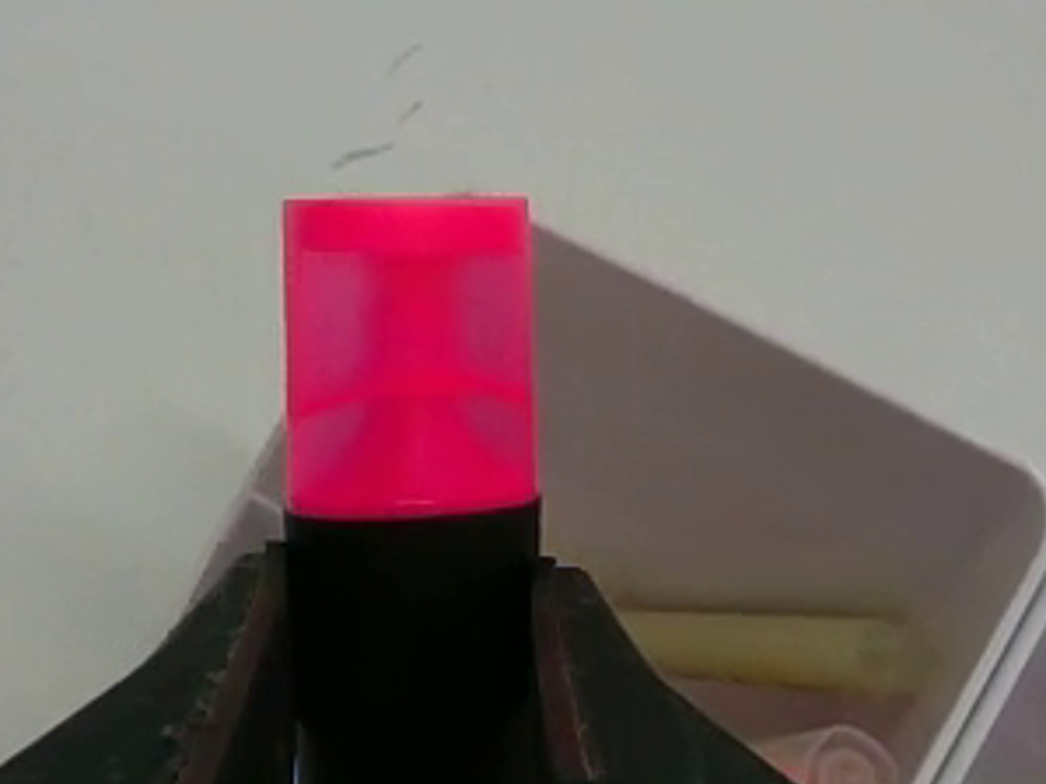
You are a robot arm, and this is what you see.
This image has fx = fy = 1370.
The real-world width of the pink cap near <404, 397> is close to 2.5 cm.
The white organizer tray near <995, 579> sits 17.1 cm from the camera.
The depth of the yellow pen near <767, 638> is 21.2 cm.
